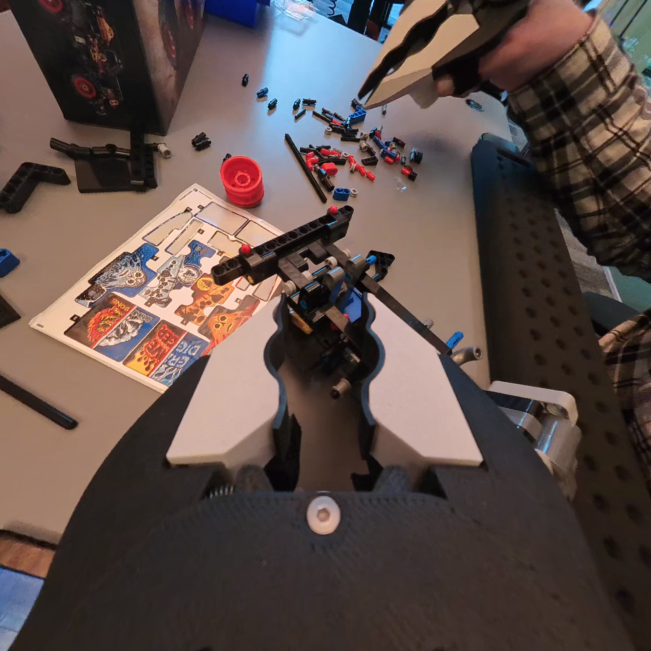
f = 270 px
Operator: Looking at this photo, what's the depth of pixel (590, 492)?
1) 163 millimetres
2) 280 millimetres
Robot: 1) 163 millimetres
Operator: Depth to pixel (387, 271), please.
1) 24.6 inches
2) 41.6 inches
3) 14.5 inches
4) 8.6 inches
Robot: 4) 8.6 inches
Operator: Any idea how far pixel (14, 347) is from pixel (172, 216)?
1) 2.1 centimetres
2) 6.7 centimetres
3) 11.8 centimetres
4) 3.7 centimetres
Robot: 3) 11.8 centimetres
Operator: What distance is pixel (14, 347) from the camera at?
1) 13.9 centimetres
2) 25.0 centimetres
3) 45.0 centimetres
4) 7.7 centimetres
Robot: 1) 13.9 centimetres
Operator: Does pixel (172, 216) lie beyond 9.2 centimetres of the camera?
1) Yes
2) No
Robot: 1) Yes
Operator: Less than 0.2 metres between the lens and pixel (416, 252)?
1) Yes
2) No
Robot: 2) No
